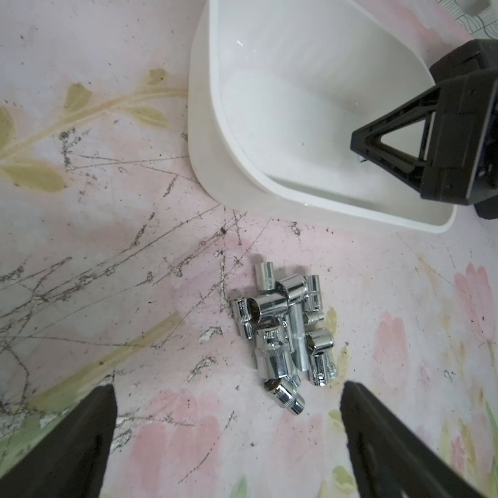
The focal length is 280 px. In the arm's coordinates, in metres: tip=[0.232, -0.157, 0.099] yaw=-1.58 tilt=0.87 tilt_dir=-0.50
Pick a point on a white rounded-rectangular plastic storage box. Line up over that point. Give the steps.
White rounded-rectangular plastic storage box: pixel (298, 68)
Going straight down, the gripper lands at: (163, 370)
Gap right in the picture ≈ 0.104 m
Gap up in the picture ≈ 0.233 m
Picture right, in the arm's axes = (cos(yaw), sin(yaw)) = (cos(-1.58), sin(-1.58)) = (-0.009, -1.000)
Picture up, in the arm's axes = (-sin(yaw), cos(yaw)) = (1.000, -0.009)
Move = gap right * picture right + gap up * picture up = 0.104 * (-0.009, -1.000) + 0.233 * (1.000, -0.009) = (0.232, -0.106) m
New position = tip + move = (0.232, -0.157) + (0.232, -0.106) = (0.464, -0.263) m
Distance to move = sqrt(0.232^2 + (-0.106)^2) = 0.255 m
Already lined up (within 0.02 m)? 0.255 >= 0.02, so no
